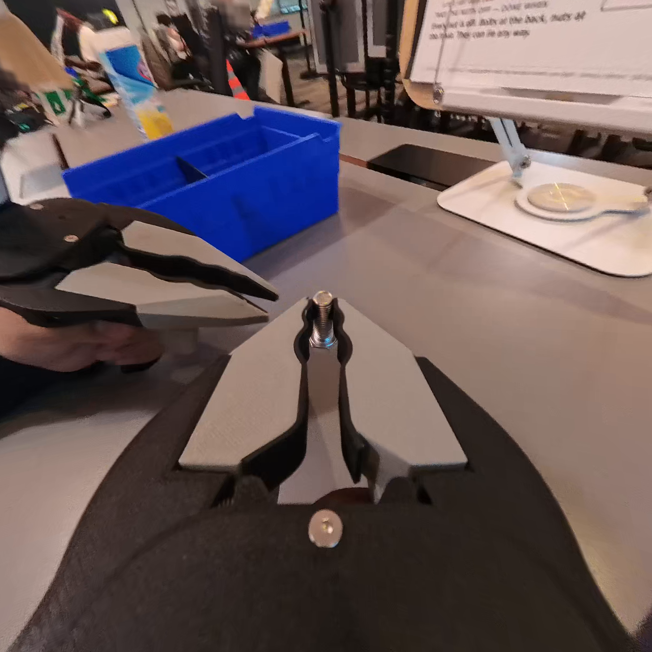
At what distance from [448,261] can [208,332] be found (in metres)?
0.252

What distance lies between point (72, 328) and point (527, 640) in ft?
0.713

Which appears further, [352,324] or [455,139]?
[455,139]

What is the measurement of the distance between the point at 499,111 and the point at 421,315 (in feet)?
0.570

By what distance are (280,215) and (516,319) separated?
0.265 m

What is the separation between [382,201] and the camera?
403 millimetres

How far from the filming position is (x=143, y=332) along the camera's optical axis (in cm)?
19.7

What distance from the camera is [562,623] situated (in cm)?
4.0

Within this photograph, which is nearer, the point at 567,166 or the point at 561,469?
the point at 561,469

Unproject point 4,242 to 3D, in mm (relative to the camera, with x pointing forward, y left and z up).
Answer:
(150, 167, 44)

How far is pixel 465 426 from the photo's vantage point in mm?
72

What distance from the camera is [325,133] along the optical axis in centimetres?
34.7

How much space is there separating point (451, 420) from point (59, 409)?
0.315m

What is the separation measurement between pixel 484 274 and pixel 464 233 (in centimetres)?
7.3

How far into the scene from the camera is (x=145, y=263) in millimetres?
171

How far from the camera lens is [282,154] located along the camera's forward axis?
0.973ft

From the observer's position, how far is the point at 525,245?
299 millimetres

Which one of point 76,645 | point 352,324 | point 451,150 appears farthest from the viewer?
point 451,150

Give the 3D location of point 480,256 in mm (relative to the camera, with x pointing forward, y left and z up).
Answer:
(299, -157, 72)

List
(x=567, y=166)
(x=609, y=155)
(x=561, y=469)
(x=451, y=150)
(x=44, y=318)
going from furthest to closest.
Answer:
(x=609, y=155), (x=451, y=150), (x=567, y=166), (x=561, y=469), (x=44, y=318)

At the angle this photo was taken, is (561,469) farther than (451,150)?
No

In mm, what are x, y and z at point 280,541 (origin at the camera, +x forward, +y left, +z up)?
(48, 8, -35)

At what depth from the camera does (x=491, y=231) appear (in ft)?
1.061
